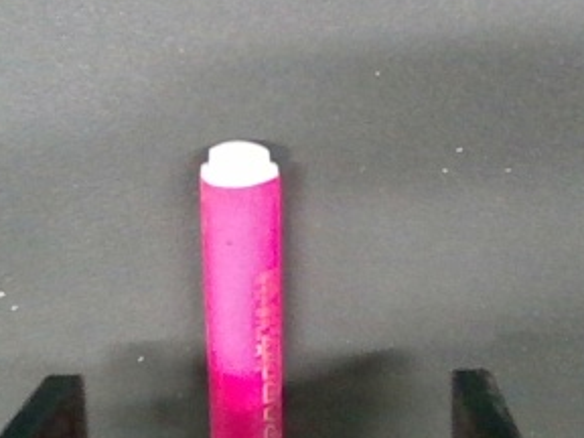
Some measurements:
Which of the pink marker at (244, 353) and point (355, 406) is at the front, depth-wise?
the pink marker at (244, 353)
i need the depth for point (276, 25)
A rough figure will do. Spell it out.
one hundred fifty-two millimetres
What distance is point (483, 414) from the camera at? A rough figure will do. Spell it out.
one hundred thirty-six millimetres
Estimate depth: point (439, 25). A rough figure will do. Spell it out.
one hundred fifty-one millimetres
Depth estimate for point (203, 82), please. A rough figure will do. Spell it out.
one hundred fifty-six millimetres
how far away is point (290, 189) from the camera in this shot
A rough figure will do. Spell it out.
one hundred sixty-three millimetres
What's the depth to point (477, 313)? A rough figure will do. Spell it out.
one hundred seventy-one millimetres
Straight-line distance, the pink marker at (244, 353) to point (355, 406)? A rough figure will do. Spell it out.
thirty-seven millimetres
